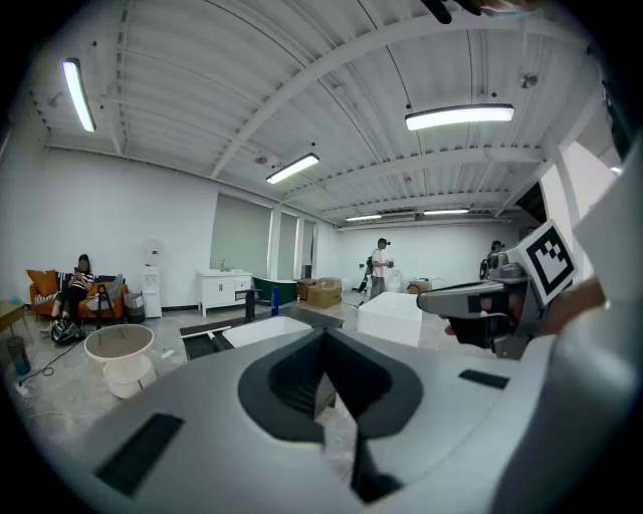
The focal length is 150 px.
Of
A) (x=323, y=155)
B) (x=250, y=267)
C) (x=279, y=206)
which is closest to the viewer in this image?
(x=323, y=155)

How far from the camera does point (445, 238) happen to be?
4004 mm

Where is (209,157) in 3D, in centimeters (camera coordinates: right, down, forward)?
(-199.7, -174.2, 203.5)

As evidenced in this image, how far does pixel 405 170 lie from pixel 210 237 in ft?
12.43

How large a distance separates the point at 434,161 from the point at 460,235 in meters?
3.39

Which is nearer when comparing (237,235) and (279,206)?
(237,235)

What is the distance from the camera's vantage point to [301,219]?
4807 mm

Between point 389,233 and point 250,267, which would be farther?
point 389,233

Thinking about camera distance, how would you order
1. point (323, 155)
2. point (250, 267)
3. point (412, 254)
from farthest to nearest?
1. point (412, 254)
2. point (250, 267)
3. point (323, 155)

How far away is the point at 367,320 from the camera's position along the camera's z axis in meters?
1.71

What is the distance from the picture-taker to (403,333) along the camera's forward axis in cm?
147.0

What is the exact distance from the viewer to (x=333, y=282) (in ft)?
12.45

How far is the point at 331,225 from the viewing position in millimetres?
5772

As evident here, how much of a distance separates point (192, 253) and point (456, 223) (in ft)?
22.07

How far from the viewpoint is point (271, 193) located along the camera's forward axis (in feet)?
11.66

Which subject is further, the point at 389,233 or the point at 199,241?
the point at 389,233

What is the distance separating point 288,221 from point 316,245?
4.429 feet

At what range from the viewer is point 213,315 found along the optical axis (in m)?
2.28

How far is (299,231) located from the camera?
15.652 feet

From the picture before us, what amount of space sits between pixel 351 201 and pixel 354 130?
2487 mm

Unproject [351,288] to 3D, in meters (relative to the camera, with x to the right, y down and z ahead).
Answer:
(1.081, 1.262, 5.597)

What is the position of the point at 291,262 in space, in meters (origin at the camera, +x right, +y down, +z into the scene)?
(-0.936, 0.221, 4.576)

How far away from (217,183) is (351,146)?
2780 mm
